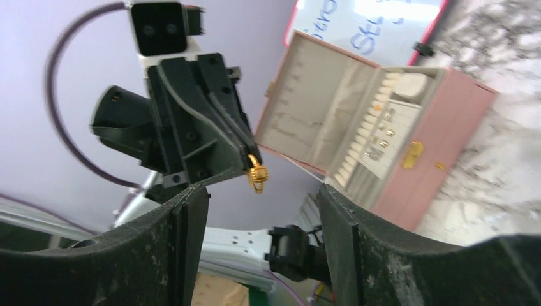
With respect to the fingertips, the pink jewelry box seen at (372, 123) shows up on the right side of the frame.
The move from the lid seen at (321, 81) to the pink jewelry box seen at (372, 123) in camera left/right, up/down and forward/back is 8.2 cm right, 8.5 cm down and 4.1 cm back.
